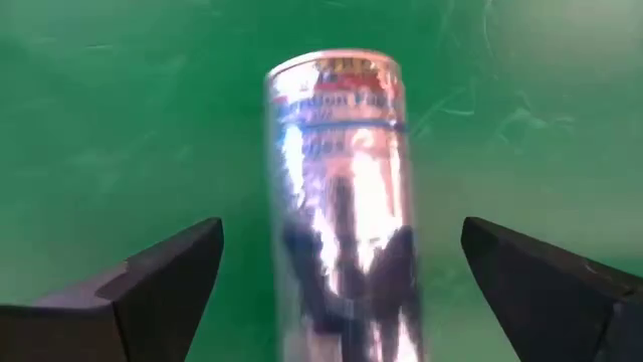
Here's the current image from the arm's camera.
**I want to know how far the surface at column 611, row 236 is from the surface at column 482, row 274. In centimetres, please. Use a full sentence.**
The segment joining the surface at column 611, row 236 and the surface at column 482, row 274 has a length of 14.1 cm.

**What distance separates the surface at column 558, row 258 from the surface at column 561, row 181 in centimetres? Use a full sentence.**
The distance of the surface at column 558, row 258 from the surface at column 561, row 181 is about 13.3 cm.

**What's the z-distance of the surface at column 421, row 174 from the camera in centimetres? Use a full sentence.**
From the viewpoint of this photo, the surface at column 421, row 174 is 16.3 cm away.

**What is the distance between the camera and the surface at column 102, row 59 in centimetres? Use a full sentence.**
Looking through the camera, the surface at column 102, row 59 is about 13.9 cm away.

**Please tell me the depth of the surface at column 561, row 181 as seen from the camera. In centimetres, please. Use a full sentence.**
Judging by eye, the surface at column 561, row 181 is 17.8 cm from the camera.

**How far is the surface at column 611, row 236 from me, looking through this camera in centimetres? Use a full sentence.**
From the lens, the surface at column 611, row 236 is about 17.9 cm away.

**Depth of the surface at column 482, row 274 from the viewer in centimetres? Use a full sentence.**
The camera's distance to the surface at column 482, row 274 comes out to 9.6 cm.

